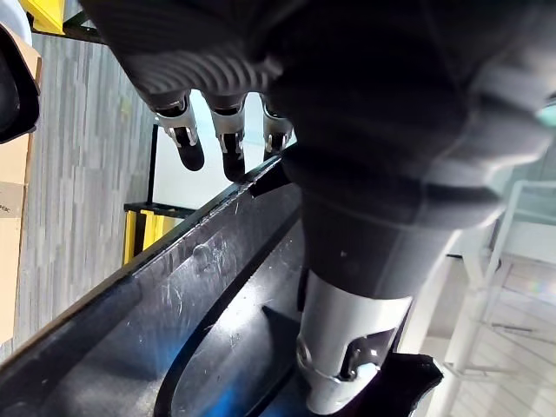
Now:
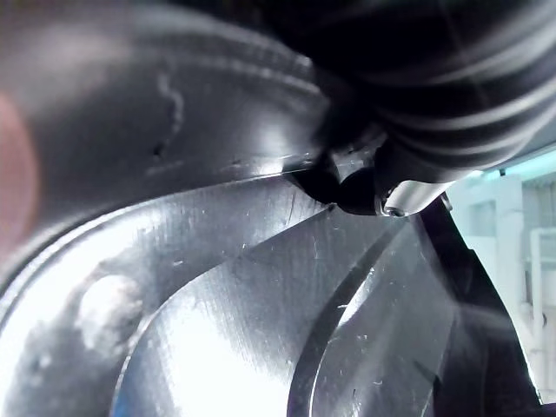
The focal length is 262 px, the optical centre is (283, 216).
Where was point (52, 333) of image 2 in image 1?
out of view
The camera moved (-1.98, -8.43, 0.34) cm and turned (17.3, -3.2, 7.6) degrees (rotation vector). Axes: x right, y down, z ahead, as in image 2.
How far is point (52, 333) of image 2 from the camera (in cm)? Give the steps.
Match in image 1: out of view, so can't triangulate
Depth ≈ 6.4 cm
